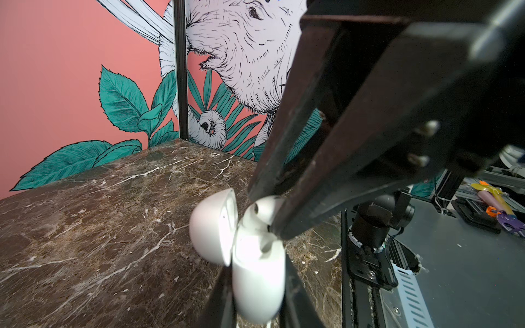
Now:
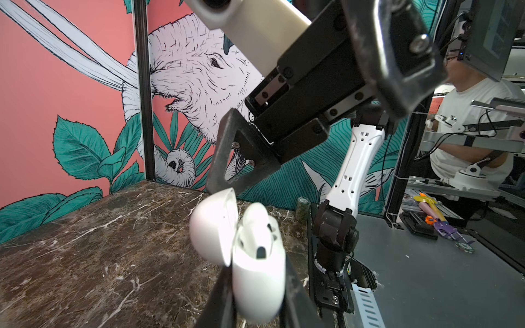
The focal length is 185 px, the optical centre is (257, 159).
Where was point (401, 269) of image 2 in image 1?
[450, 257]
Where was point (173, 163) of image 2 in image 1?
[205, 124]
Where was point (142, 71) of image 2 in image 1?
[178, 23]
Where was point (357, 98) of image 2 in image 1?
moved
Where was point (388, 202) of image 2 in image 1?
[440, 186]
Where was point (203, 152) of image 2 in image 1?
[235, 115]
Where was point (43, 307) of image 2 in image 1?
[96, 234]
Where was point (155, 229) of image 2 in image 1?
[189, 183]
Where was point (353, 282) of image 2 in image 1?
[393, 262]
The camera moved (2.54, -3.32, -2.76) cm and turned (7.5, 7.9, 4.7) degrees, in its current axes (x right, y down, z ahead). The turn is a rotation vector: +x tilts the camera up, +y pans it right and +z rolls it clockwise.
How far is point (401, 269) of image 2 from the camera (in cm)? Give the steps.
In image 1: (450, 257)
Lens distortion: small, but non-square pixels can throw off triangulation
Depth by eye ≈ 45.8 cm
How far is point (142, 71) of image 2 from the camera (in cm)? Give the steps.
In image 1: (178, 23)
Lens distortion: small, but non-square pixels can throw off triangulation
Depth by eye ≈ 79.8 cm
